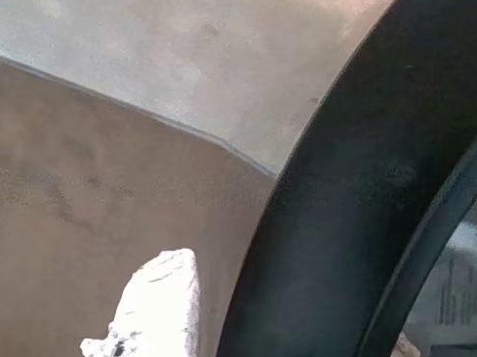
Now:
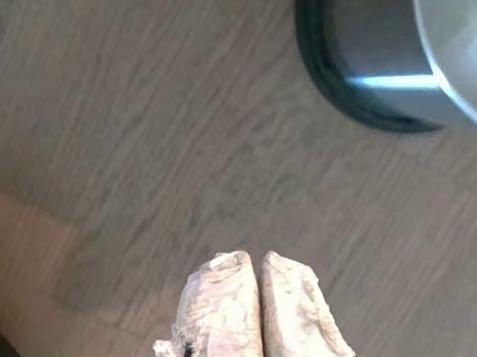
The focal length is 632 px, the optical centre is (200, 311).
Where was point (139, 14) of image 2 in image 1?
[101, 242]
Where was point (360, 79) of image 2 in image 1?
hidden
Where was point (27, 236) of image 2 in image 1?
out of view
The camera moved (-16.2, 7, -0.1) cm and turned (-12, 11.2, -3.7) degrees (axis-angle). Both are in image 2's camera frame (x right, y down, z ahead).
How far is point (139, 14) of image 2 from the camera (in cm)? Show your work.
Same point in image 1: (101, 242)
Lens distortion: small
Without the rotation = (101, 242) rotated by (12, -11.2, 3.7) degrees = (-30, 84)
Shift in x = -30 - 139 = -169 px
Pixels from centre = -30 - 200 = -230 px
Depth = (focal length * move right - pixels from centre * move ahead) / shift = (632 * (-16.2) - (-230) * (-0.1)) / (-169) = (-10238.4 - 23) / (-169) = -10261.4 / (-169) = 60.7 cm
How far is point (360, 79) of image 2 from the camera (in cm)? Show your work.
Same point in image 1: hidden, so can't triangulate
Depth by eye ≈ 53.3 cm
